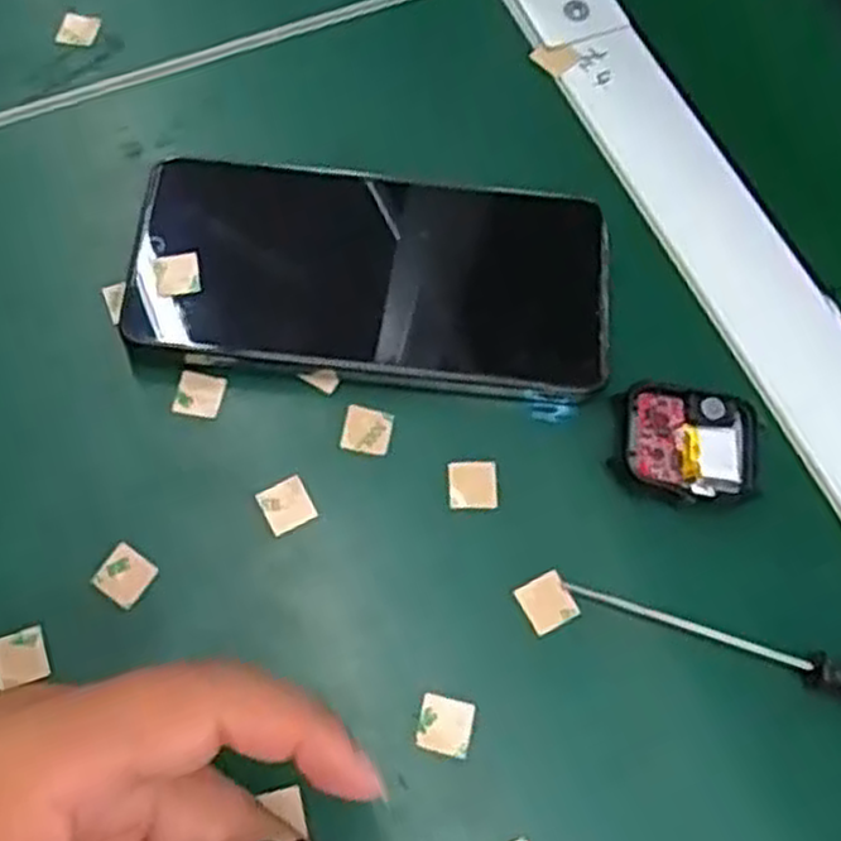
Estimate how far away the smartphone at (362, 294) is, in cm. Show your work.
Edge pixels: (132, 250), (606, 306)
Real span parallel to the image plane ≈ 16.7 cm
Span in the image = √((606 - 132)² + (306 - 250)²) = 477 px
Focal length ≈ 950 px
Distance from the camera = focal length × real span / span in the image = 950 × 16.7 / 477 = 33.3 cm
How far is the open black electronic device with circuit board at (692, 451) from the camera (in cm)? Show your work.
Edge pixels: (612, 446), (757, 446)
Real span parallel to the image plane ≈ 4.7 cm
Span in the image = 757 - 612 = 145 px
Distance from the camera = focal length × real span / span in the image = 950 × 4.7 / 145 = 30.8 cm
